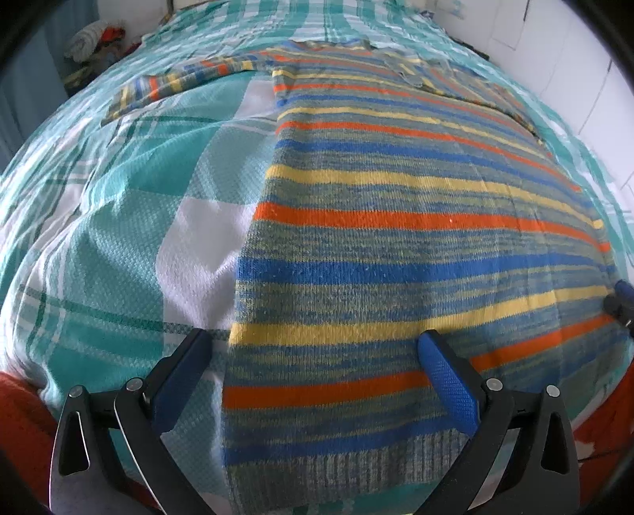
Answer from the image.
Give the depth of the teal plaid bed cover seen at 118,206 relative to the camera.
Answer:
0.110 meters.
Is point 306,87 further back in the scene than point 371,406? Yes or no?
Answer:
Yes.
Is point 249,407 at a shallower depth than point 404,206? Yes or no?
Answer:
Yes.
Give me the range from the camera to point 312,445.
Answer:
0.075 meters.
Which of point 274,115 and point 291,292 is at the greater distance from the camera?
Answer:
Point 274,115.
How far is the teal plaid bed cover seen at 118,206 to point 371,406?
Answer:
0.168 meters.
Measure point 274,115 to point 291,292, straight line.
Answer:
0.147 meters.
